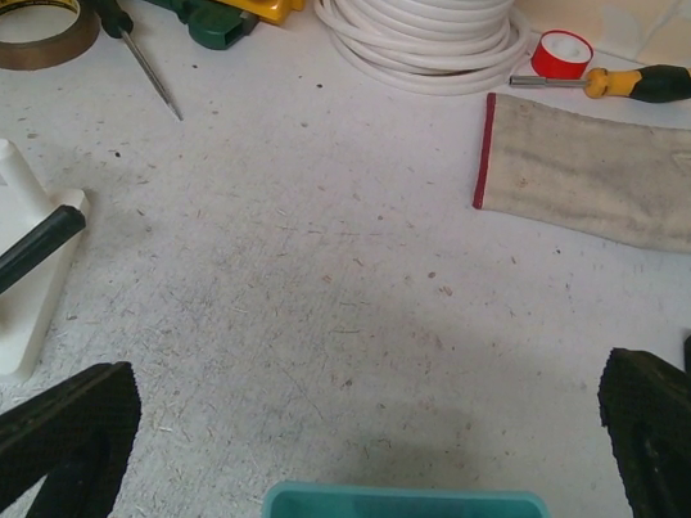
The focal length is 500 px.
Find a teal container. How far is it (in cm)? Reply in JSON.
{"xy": [289, 500], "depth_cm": 19.1}
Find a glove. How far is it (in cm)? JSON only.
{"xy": [651, 188], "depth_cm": 36.5}
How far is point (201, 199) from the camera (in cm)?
33.9
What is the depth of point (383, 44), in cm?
41.3
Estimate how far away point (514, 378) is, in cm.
29.2
